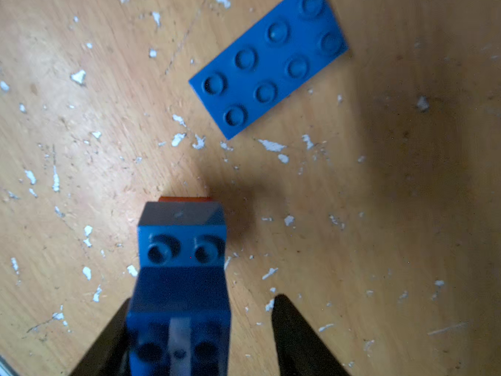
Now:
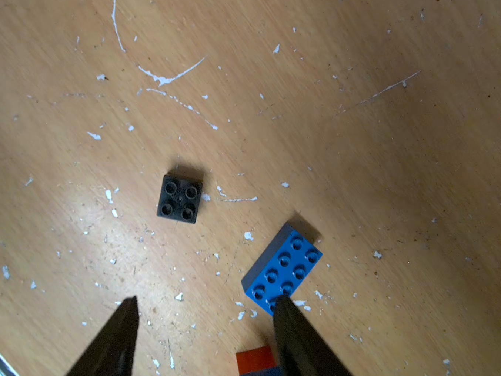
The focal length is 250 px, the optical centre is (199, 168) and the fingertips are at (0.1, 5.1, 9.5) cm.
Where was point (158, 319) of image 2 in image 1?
[38, 107]
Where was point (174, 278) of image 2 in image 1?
[76, 43]
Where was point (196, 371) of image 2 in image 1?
[92, 205]
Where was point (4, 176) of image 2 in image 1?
out of view
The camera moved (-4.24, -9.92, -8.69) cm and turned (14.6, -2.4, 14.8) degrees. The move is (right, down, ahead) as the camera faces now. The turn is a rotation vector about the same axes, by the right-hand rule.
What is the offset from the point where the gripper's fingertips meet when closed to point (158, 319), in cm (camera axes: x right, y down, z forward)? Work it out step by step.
Same point in image 1: (38, 107)
Lens distortion: small, but non-square pixels can throw off triangulation
Estimated depth ≈ 22.0 cm
Right of the camera ≈ -3.6 cm
Down from the camera ≈ 12.5 cm
From the fingertips = (right, down, depth) − fingertips = (-3.6, 12.5, 22.0) − (0.1, 5.1, 9.5) = (-3.7, 7.4, 12.5) cm
If I closed now, would that point be between the fingertips? no
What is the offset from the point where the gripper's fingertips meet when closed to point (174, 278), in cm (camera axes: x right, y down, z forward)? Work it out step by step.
Same point in image 1: (76, 43)
Lens distortion: small, but non-square pixels can throw off triangulation
Estimated depth ≈ 21.8 cm
Right of the camera ≈ -2.2 cm
Down from the camera ≈ 9.0 cm
From the fingertips = (right, down, depth) − fingertips = (-2.2, 9.0, 21.8) − (0.1, 5.1, 9.5) = (-2.3, 3.9, 12.3) cm
If I closed now, would that point be between the fingertips? no
